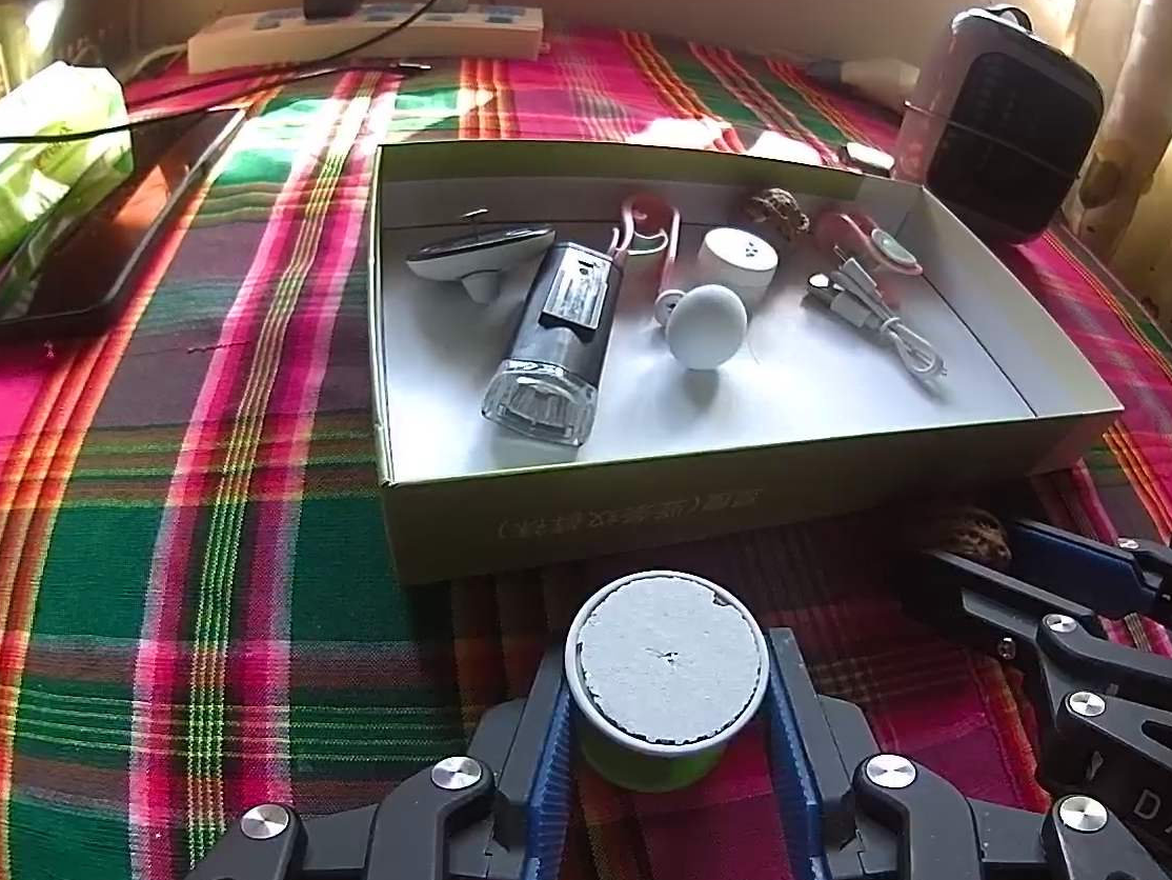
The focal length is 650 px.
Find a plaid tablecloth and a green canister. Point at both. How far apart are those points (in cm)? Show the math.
Plaid tablecloth: pixel (143, 610), depth: about 10.9 cm
Green canister: pixel (664, 695), depth: about 10.2 cm
Difference in the image plane: about 11.9 cm
Depth difference = 10.9 - 10.2 = 0.7 cm
Distance = sqrt(difference in the image plane^2 + depth difference^2) = sqrt(11.9^2 + 0.7^2) = 11.9 cm
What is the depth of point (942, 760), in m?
0.137
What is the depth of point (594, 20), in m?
0.458
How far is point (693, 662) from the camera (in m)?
0.106
